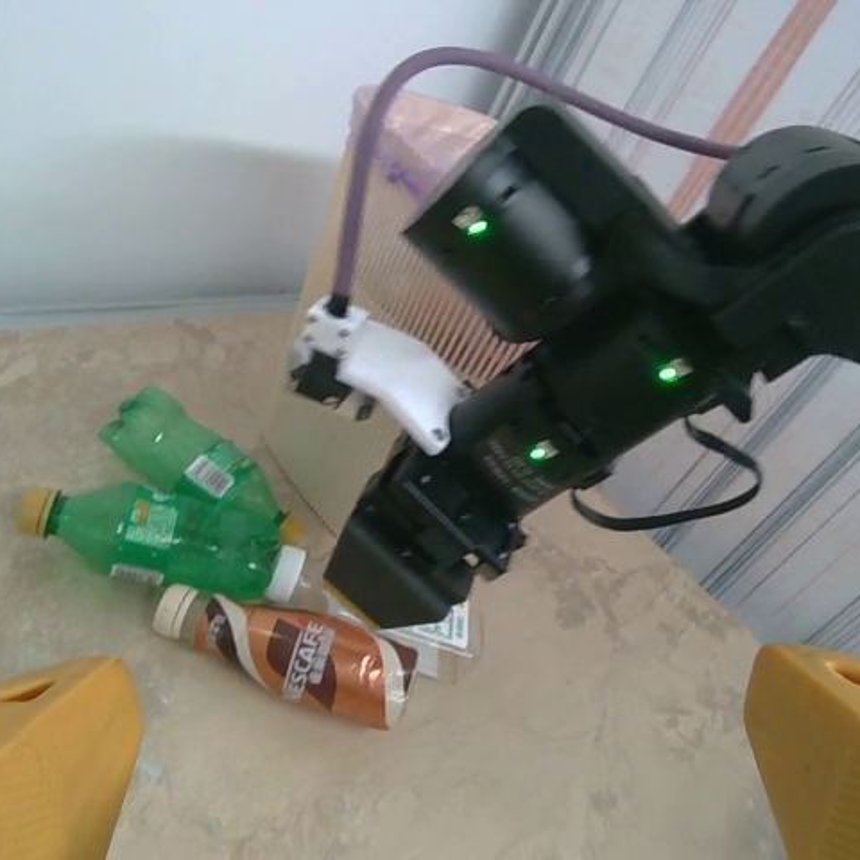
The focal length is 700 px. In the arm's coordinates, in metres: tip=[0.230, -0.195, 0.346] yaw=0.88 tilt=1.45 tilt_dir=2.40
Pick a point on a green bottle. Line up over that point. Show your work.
Green bottle: pixel (144, 536)
Going straight down, the gripper lands: below the image
Error right in the image: about -0.075 m
Error up in the image: about 0.262 m
Image right, in the arm's axes = (cos(yaw), sin(yaw)) = (cos(0.88), sin(0.88)) = (0.637, 0.771)
Image up, in the arm's axes = (-sin(yaw), cos(yaw)) = (-0.771, 0.637)
Move = error right * image right + error up * image up = -0.075 * (0.637, 0.771) + 0.262 * (-0.771, 0.637) = (-0.250, 0.109) m
Target = tip + move = (0.230, -0.195) + (-0.250, 0.109) = (-0.020, -0.086) m
Length of the move = sqrt((-0.250)^2 + 0.109^2) = 0.273 m
Already lined up (within 0.02 m)? 0.273 >= 0.02, so no
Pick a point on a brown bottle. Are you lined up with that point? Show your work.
Brown bottle: pixel (312, 658)
Going straight down, the gripper lands: below the image
Error right in the image: about 0.044 m
Error up in the image: about 0.212 m
Image right, in the arm's axes = (cos(yaw), sin(yaw)) = (cos(0.88), sin(0.88)) = (0.637, 0.771)
Image up, in the arm's axes = (-sin(yaw), cos(yaw)) = (-0.771, 0.637)
Move = error right * image right + error up * image up = 0.044 * (0.637, 0.771) + 0.212 * (-0.771, 0.637) = (-0.135, 0.169) m
Target = tip + move = (0.230, -0.195) + (-0.135, 0.169) = (0.095, -0.026) m
Length of the move = sqrt((-0.135)^2 + 0.169^2) = 0.216 m
Lined up (within 0.02 m)? 0.216 >= 0.02, so no
